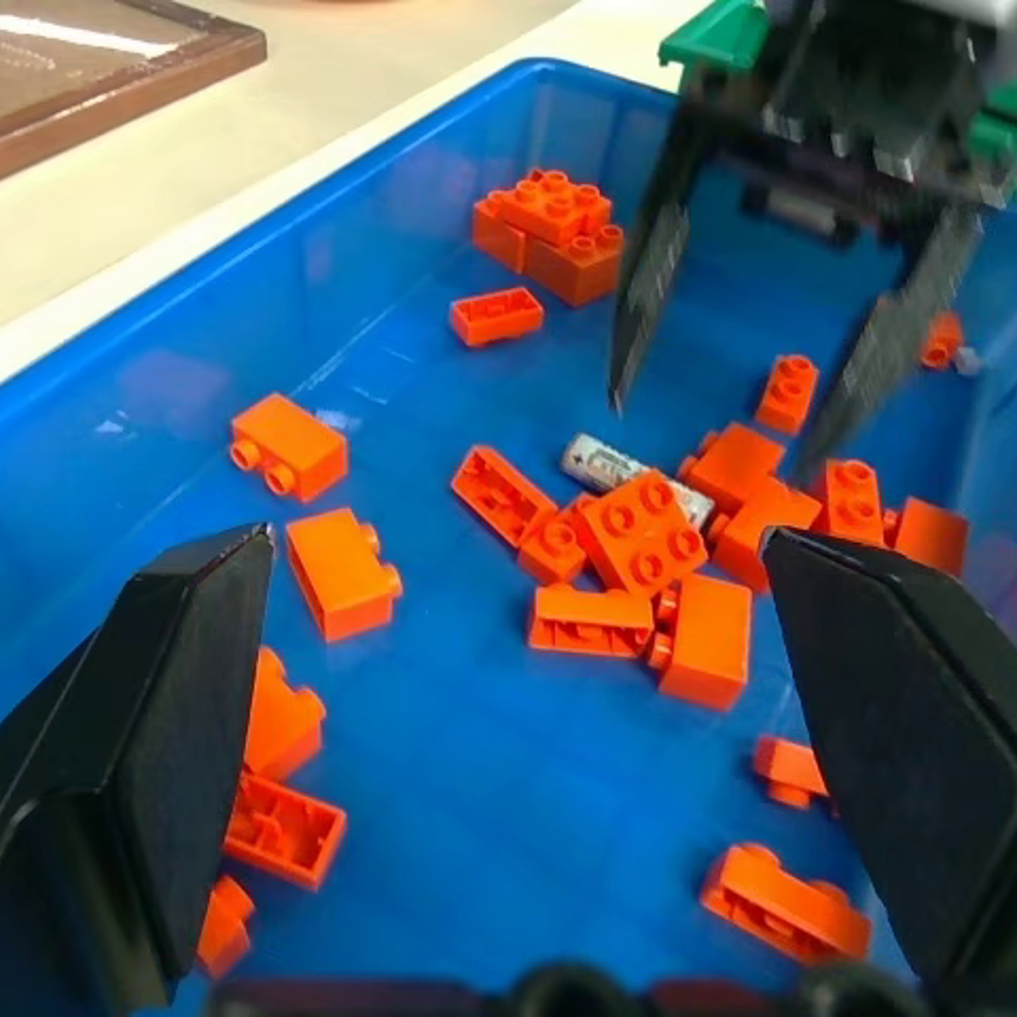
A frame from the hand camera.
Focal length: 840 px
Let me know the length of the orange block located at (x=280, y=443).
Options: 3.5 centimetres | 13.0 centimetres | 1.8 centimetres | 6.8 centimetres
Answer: 3.5 centimetres
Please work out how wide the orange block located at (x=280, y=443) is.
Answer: 2.4 centimetres
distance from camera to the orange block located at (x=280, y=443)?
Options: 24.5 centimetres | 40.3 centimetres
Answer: 24.5 centimetres
